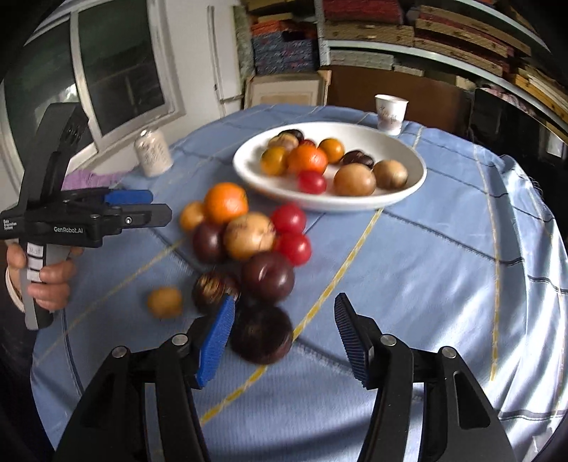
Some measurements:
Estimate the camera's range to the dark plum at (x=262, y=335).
Estimated at 12.6 centimetres.
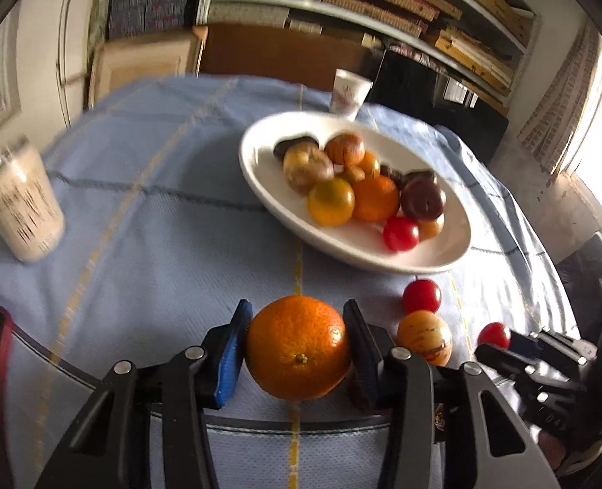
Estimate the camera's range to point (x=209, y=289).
Estimated at 15.3 centimetres.
